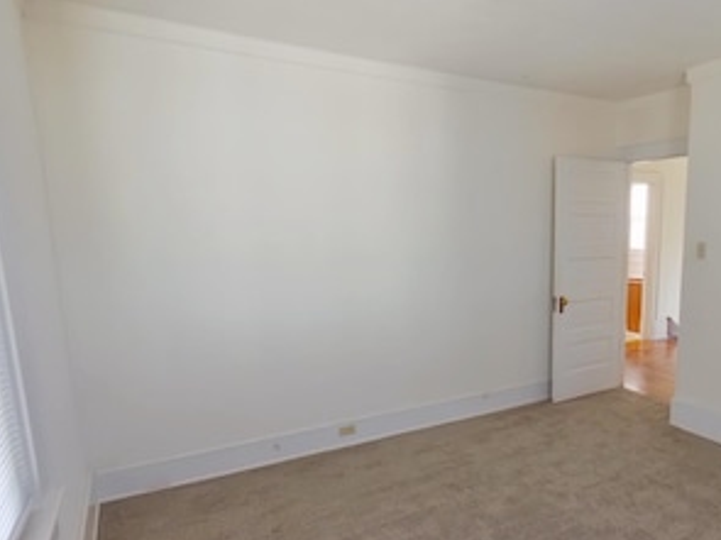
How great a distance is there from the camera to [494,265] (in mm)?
4072

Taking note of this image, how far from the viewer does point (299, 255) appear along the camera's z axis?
11.5ft

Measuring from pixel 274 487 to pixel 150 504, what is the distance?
2.01 ft

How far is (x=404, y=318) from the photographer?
3815 millimetres

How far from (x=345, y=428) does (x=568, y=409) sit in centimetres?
174

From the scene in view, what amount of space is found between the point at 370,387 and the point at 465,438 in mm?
740

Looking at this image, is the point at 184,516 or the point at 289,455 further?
the point at 289,455

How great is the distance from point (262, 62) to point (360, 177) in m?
0.82

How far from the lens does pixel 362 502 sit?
2.85 meters

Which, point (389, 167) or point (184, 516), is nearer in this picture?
point (184, 516)

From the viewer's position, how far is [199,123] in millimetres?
3274

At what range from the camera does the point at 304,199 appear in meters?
3.50

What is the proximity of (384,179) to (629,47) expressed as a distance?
1673 mm

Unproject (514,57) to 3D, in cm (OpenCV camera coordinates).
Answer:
(99, -129, 335)

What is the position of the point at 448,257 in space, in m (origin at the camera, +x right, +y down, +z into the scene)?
(0.68, -0.07, 3.92)

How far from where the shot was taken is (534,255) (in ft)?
13.8

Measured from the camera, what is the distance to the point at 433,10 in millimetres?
2737

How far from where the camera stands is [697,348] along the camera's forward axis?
328cm

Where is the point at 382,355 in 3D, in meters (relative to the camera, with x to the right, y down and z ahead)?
(0.20, 0.60, 3.76)

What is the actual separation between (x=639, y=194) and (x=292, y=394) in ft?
17.0

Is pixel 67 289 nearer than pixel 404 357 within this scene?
Yes
